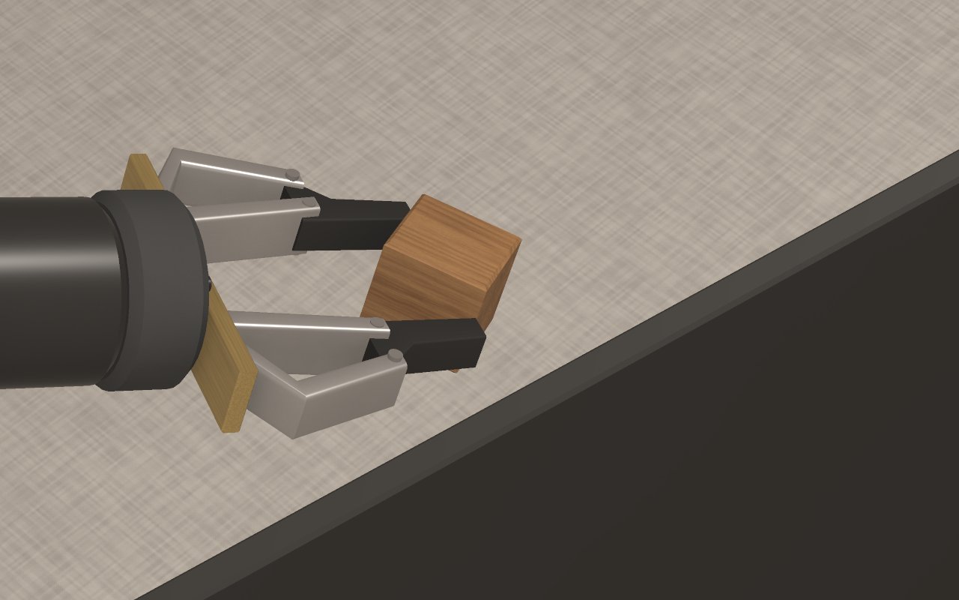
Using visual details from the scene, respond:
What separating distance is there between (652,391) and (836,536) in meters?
0.124

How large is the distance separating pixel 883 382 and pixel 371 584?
0.153m

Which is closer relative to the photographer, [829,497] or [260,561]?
[260,561]

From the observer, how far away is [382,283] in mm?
965

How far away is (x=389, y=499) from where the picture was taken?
64.4 cm

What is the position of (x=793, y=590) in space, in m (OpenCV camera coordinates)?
(0.080, 0.074, 0.792)

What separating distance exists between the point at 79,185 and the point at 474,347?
1.500 feet

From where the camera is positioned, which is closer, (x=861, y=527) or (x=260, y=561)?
(x=260, y=561)

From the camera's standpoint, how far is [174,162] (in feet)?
3.200

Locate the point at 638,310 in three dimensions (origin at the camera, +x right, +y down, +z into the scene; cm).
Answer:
(6.8, 0.5, 133.0)

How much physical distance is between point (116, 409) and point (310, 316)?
375mm

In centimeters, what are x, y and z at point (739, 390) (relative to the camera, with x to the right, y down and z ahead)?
(5.9, 2.0, 70.5)

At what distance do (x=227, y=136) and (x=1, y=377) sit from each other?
506 millimetres

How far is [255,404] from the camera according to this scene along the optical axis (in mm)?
911

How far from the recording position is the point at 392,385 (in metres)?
0.927

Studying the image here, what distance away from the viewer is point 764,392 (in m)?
0.713

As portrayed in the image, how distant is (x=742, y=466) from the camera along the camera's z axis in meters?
0.731

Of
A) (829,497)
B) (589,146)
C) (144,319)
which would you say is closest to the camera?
(829,497)

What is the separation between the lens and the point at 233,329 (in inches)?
35.81

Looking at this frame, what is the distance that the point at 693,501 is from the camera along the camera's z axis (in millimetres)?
727

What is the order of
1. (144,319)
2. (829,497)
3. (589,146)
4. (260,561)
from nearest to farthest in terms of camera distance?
(260,561)
(829,497)
(144,319)
(589,146)

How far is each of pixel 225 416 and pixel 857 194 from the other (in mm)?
536
